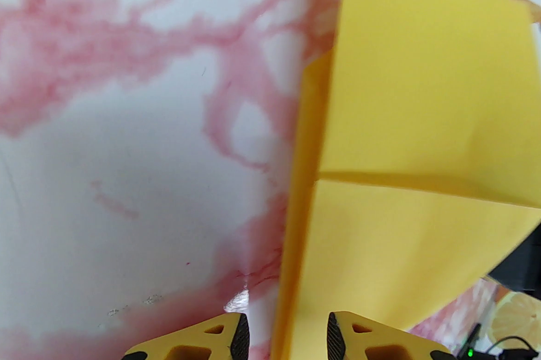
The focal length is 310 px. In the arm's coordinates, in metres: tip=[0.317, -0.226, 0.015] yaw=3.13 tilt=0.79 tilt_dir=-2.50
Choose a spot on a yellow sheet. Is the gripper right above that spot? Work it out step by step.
Yellow sheet: pixel (422, 168)
Where the gripper would land: (249, 304)
Error right in the picture ≈ 0.059 m
Error up in the picture ≈ 0.046 m
Picture right, in the arm's axes = (cos(yaw), sin(yaw)) = (cos(3.13), sin(3.13)) = (-1.000, 0.012)
Picture up, in the arm's axes = (-sin(yaw), cos(yaw)) = (-0.012, -1.000)
Move = error right * picture right + error up * picture up = 0.059 * (-1.000, 0.012) + 0.046 * (-0.012, -1.000) = (-0.060, -0.045) m
Goal = tip + move = (0.317, -0.226) + (-0.060, -0.045) = (0.257, -0.271) m
Distance to move = sqrt((-0.060)^2 + (-0.045)^2) = 0.075 m
Lined up (within 0.02 m)? 0.075 >= 0.02, so no
